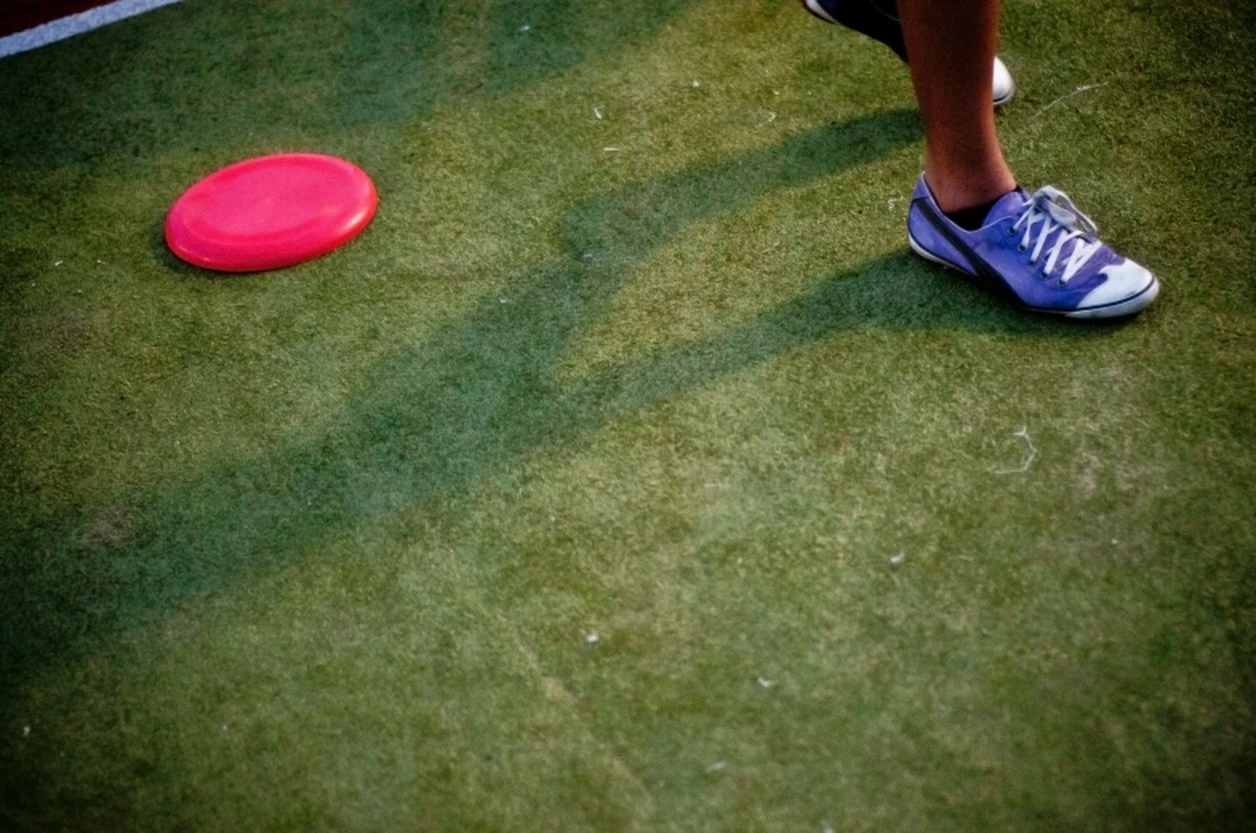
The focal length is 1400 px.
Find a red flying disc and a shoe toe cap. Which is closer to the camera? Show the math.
Red flying disc: at (271, 213), depth ≈ 163.2 cm
Shoe toe cap: at (1122, 288), depth ≈ 140.7 cm
Depths: 140.7 < 163.2
Closer: shoe toe cap
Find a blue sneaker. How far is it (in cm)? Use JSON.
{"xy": [1036, 256], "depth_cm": 143.2}
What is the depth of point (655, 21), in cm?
186.1
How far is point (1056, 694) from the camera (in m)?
1.197
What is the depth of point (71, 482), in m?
1.434
